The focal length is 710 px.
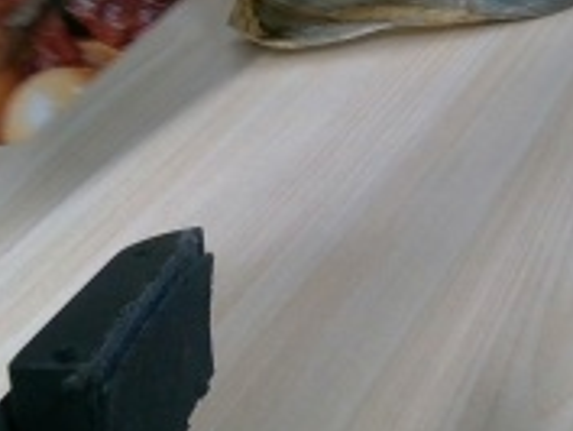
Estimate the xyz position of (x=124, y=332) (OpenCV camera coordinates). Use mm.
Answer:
(-17, 12, 76)

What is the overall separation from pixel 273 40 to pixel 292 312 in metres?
0.10

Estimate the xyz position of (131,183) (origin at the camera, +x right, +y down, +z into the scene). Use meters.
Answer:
(-0.044, -0.009, 0.212)

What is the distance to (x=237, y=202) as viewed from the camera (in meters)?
0.21

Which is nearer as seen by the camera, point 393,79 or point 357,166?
point 357,166

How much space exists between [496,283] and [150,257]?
117 millimetres

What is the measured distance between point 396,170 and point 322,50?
2.36 inches

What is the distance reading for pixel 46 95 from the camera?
0.19 meters

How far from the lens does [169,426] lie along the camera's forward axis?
8.7 cm

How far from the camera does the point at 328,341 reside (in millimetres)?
177

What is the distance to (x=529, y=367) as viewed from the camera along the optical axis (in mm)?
168

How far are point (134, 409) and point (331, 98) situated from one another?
168 millimetres

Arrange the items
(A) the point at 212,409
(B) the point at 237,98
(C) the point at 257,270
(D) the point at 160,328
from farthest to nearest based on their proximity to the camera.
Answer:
(B) the point at 237,98 → (C) the point at 257,270 → (A) the point at 212,409 → (D) the point at 160,328

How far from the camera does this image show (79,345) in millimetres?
74

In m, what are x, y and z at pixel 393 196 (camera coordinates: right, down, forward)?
(0.032, -0.006, 0.205)

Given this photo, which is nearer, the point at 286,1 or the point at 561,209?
the point at 561,209

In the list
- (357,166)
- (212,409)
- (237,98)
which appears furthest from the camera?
(237,98)

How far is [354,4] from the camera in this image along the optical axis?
24.1 centimetres

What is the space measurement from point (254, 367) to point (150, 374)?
0.10 m

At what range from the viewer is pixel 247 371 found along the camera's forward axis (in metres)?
0.17

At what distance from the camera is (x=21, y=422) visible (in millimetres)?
72

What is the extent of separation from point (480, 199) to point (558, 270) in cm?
3.1

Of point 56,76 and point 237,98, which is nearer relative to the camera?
point 56,76
